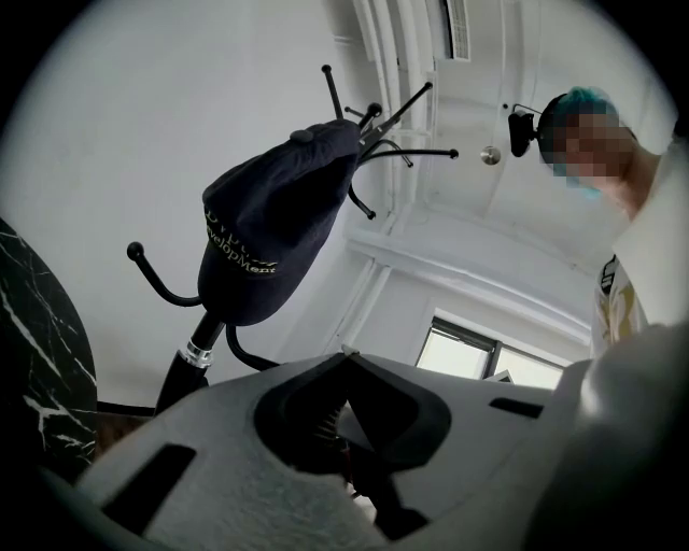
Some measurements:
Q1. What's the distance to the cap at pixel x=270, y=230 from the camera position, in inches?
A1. about 4.3 inches

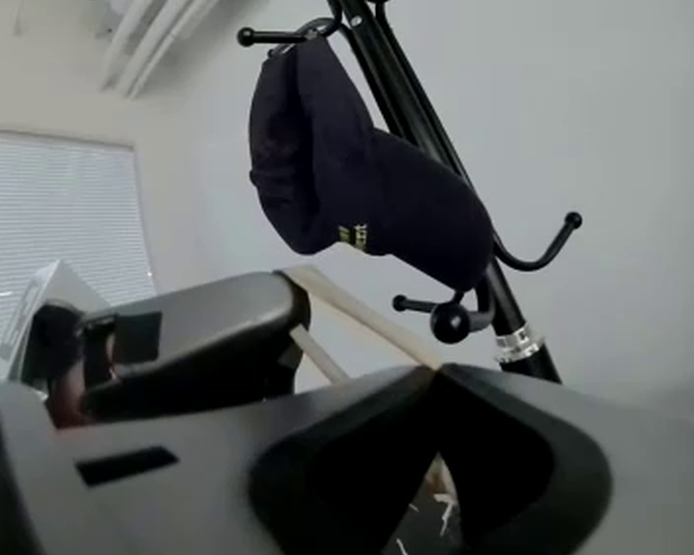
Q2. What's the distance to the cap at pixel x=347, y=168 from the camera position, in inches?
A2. about 7.8 inches

